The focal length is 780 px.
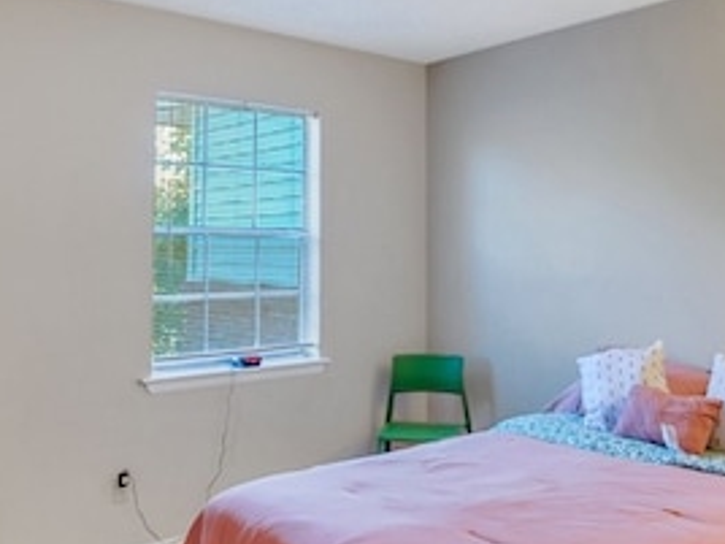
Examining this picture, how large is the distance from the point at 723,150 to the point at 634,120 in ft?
1.50

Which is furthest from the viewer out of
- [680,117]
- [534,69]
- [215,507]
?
[534,69]

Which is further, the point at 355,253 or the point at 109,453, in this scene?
the point at 355,253

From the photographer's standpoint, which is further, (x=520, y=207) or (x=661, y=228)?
(x=520, y=207)

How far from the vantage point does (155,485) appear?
358 cm

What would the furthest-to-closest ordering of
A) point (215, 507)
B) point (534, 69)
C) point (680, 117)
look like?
1. point (534, 69)
2. point (680, 117)
3. point (215, 507)

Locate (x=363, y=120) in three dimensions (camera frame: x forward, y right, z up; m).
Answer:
(4.33, 0.02, 0.82)

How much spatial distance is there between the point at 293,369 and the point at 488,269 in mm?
1177

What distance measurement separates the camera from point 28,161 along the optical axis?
3.24 meters

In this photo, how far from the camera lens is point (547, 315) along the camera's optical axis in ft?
12.8

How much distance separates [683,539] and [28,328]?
102 inches

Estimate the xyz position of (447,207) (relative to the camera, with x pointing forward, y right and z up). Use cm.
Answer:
(447, 50, 36)

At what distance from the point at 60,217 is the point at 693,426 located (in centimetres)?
264

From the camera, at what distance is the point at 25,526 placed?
10.6 feet

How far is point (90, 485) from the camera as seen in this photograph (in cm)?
340

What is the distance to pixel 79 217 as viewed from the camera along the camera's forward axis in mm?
3374

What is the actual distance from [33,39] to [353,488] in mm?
2222

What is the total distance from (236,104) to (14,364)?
157 centimetres

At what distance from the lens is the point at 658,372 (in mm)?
3122

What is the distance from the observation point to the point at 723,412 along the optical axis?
2.79 meters

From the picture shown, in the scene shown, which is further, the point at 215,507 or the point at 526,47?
the point at 526,47

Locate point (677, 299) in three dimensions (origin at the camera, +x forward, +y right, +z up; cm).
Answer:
(334, 138, -12)

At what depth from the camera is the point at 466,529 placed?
2076 mm
